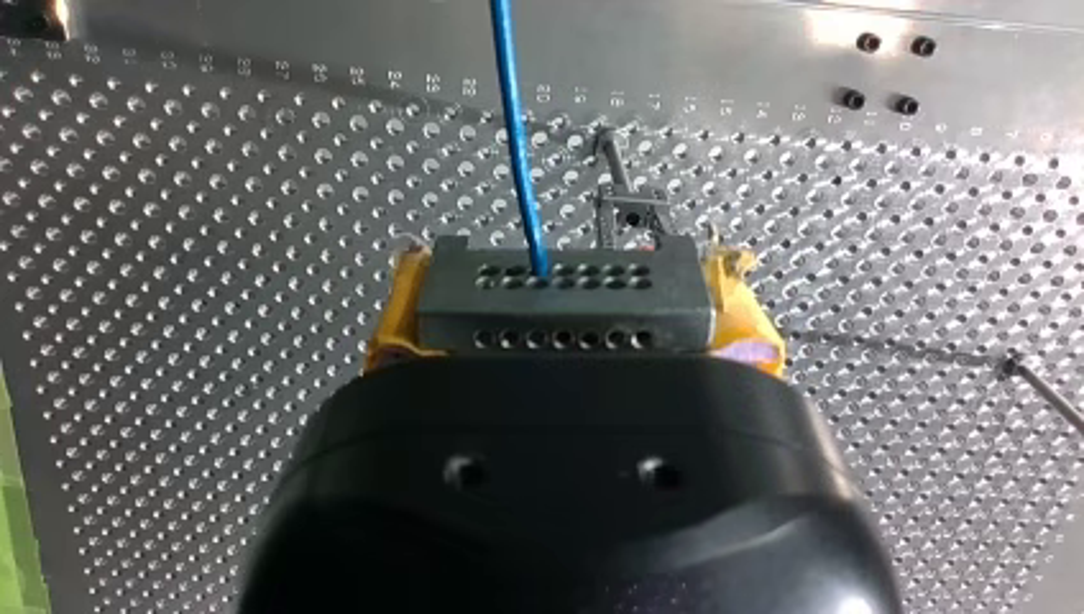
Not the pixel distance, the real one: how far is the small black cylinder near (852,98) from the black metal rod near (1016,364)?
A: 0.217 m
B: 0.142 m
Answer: A
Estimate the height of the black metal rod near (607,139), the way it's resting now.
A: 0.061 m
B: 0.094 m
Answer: A
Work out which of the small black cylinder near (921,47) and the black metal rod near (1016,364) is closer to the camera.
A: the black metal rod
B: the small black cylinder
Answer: B
